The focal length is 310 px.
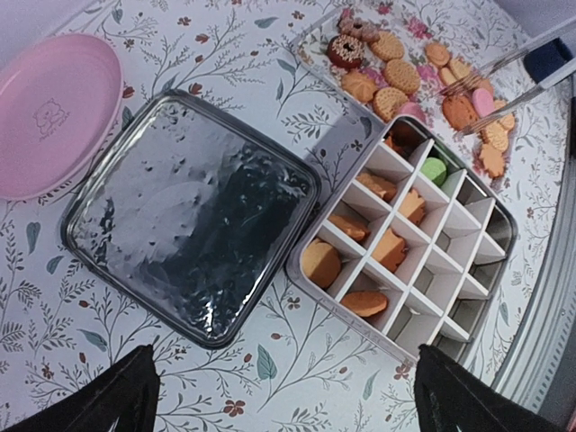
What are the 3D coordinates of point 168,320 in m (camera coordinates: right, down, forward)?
(-0.097, 0.091, 0.233)

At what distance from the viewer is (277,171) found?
0.280 metres

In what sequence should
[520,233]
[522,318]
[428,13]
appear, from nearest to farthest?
[522,318] → [520,233] → [428,13]

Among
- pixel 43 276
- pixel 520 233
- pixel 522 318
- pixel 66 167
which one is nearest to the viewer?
pixel 43 276

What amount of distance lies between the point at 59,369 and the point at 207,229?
0.199 meters

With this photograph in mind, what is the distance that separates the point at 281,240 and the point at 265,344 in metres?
0.091

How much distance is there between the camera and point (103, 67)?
0.872 ft

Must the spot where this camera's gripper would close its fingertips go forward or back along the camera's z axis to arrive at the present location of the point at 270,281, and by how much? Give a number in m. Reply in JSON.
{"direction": "forward", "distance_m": 0.161}

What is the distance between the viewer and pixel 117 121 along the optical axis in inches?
10.50

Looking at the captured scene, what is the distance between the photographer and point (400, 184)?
26.3 cm

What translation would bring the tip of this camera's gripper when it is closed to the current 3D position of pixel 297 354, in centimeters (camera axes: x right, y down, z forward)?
(1.0, 7.2, 15.5)

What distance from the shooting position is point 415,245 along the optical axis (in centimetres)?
25.6

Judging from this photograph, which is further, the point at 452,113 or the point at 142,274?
the point at 452,113

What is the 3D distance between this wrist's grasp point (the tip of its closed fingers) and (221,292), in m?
0.164

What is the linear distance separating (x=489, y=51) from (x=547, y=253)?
0.349 meters

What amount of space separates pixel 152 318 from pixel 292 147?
0.664 feet

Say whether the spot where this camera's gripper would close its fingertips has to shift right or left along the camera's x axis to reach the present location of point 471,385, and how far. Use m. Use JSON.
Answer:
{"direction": "right", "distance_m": 0.049}

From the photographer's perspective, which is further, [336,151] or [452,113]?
[452,113]

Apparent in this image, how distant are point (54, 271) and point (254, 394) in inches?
8.40

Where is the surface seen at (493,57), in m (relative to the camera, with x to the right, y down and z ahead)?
(0.364, -0.270, 0.403)

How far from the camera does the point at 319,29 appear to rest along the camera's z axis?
319 millimetres

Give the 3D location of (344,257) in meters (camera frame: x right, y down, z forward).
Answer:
(0.050, 0.039, 0.255)

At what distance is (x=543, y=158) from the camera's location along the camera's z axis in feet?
1.212

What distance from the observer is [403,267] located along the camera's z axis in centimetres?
25.4

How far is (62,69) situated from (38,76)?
35mm

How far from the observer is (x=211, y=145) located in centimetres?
27.5

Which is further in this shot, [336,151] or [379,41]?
[379,41]
